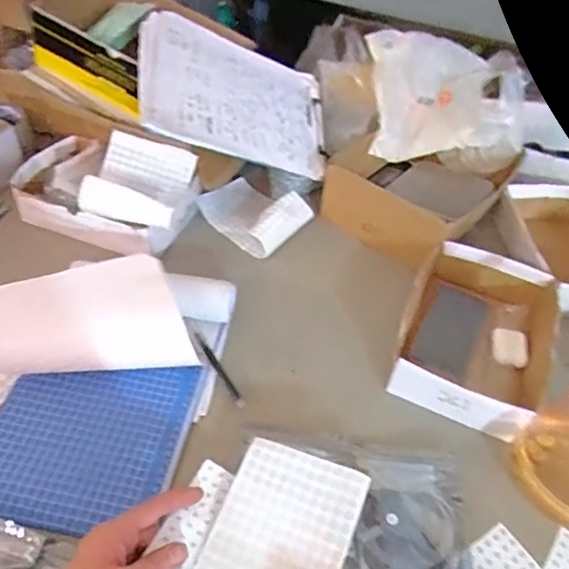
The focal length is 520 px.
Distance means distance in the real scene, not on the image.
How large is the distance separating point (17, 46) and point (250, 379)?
2.138 ft

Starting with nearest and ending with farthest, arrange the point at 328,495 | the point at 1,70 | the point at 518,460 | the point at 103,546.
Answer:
the point at 103,546 < the point at 328,495 < the point at 518,460 < the point at 1,70

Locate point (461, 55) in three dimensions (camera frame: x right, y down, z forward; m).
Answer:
(0.314, -0.407, 0.916)

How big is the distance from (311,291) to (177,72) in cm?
37.1

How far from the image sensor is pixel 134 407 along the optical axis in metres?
0.587

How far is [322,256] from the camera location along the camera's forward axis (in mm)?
732

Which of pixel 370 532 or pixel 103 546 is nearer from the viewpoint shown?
pixel 103 546

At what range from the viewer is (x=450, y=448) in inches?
22.95

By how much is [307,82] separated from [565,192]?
474 millimetres

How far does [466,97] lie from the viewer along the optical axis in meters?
0.909

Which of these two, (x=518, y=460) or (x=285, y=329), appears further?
(x=285, y=329)

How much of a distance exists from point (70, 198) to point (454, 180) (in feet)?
1.927

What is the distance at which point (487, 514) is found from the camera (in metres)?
0.539

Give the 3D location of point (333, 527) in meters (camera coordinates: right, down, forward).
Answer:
(0.045, 0.223, 0.473)

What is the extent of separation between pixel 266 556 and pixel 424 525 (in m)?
0.163

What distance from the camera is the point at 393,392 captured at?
23.98 inches

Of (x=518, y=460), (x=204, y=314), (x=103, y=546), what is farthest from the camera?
(x=204, y=314)

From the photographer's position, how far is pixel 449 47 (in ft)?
2.962

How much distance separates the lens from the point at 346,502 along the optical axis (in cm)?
48.2

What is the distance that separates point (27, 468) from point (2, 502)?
3.7cm

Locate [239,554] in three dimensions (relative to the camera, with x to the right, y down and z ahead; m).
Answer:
(-0.041, 0.247, 0.472)

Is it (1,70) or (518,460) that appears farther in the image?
(1,70)

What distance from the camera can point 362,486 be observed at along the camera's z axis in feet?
1.599
